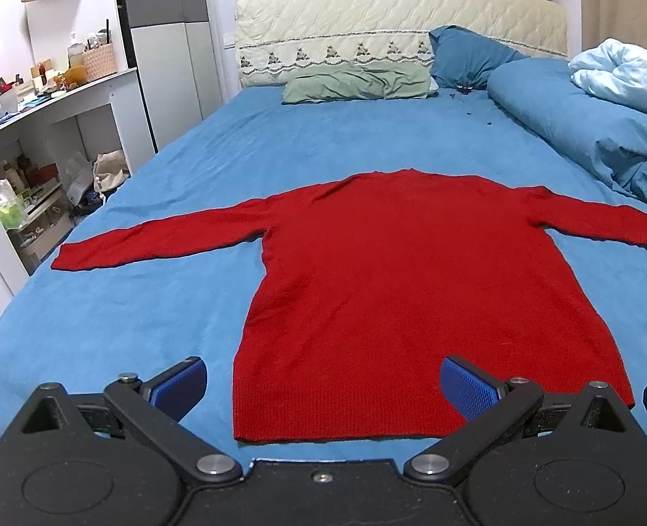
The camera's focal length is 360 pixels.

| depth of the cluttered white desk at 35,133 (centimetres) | 102.9 |
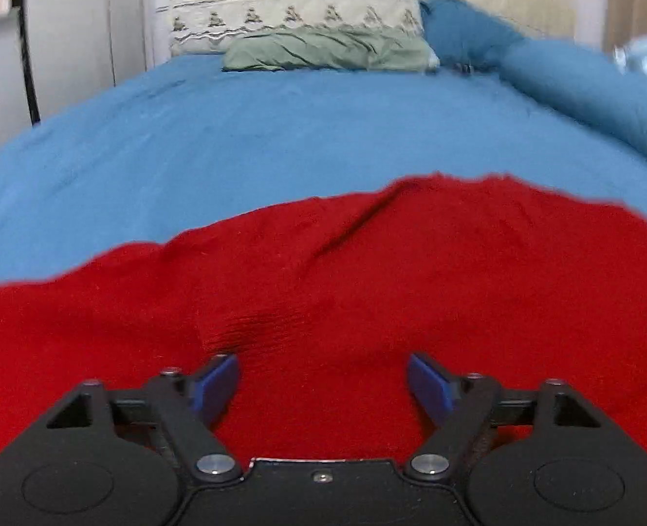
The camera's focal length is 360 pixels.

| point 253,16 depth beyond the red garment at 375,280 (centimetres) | 94.6 |
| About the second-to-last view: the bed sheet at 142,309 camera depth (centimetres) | 44.8 |
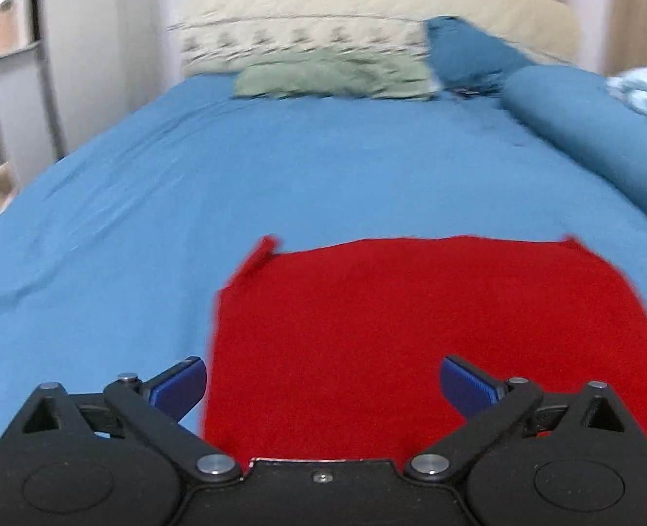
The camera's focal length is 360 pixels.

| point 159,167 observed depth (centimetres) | 54.4 |
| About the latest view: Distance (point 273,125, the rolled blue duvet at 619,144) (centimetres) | 74.6 |
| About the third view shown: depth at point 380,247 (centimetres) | 37.4 |
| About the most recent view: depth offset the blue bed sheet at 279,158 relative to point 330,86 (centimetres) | -43.2 |
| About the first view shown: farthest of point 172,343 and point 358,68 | point 358,68 |
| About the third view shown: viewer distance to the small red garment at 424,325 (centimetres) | 28.6 |
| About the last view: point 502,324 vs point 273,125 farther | point 273,125 |
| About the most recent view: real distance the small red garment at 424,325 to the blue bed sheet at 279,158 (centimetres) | 39.5 |
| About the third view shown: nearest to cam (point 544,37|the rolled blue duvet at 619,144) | rolled blue duvet at 619,144 |
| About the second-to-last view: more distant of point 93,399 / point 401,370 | point 401,370 |
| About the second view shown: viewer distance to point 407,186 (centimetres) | 29.6 |
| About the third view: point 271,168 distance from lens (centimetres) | 54.5 |
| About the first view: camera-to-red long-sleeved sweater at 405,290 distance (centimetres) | 44.0 |
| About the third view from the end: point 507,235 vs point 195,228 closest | point 507,235 |
